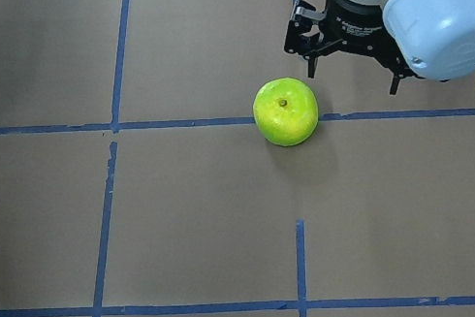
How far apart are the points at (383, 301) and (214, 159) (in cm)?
27.3
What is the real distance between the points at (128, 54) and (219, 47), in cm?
12.7
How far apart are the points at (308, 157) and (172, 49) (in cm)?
24.9
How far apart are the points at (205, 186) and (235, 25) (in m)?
0.238
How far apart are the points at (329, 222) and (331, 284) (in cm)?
7.7
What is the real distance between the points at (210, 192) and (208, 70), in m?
0.175
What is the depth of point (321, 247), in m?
0.811
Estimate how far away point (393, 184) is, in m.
0.838
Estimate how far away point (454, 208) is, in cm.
82.8
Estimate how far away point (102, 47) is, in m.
0.945
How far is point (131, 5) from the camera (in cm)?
97.9
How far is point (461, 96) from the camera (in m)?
0.883
